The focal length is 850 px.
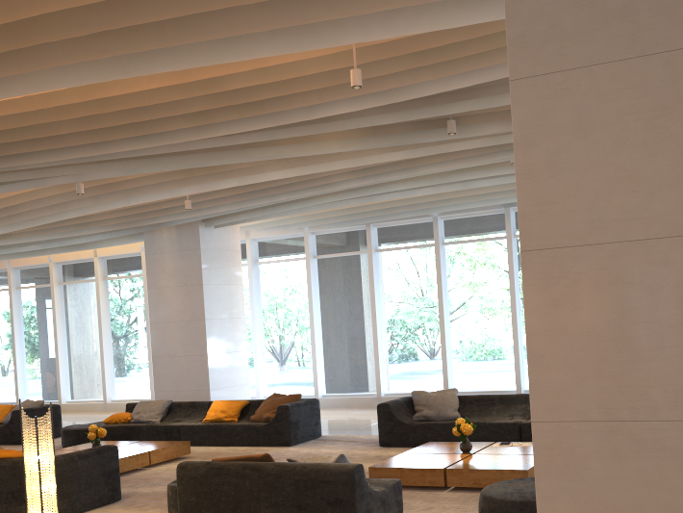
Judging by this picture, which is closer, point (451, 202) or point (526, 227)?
point (526, 227)

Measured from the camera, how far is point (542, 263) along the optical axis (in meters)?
3.07

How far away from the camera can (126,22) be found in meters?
5.73

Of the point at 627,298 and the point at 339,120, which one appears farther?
the point at 339,120

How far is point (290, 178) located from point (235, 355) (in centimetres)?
483

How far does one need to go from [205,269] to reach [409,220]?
3901 millimetres

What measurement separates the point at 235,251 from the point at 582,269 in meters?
13.4

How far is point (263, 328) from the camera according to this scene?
1769 cm

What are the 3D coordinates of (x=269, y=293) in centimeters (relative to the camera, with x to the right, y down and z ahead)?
(-147, 76, 1764)

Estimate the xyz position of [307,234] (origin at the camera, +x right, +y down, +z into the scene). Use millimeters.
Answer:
(-672, -430, 17028)

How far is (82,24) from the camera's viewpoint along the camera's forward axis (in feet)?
19.2

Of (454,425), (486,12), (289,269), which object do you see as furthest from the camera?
(289,269)

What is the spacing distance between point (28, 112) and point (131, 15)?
322 centimetres

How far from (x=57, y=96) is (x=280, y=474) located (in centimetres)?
415

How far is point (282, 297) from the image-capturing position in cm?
1750

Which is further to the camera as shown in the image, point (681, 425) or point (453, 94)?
point (453, 94)

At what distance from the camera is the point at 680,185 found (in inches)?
113

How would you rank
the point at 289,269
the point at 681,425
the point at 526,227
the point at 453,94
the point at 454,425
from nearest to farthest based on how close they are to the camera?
the point at 681,425 < the point at 526,227 < the point at 453,94 < the point at 454,425 < the point at 289,269

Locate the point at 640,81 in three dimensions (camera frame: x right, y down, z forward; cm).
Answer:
(102, -60, 294)

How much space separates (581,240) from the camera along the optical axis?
3.01 m

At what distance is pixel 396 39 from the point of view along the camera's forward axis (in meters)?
6.94

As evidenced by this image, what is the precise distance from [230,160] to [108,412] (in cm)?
1122

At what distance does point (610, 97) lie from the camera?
9.79 feet
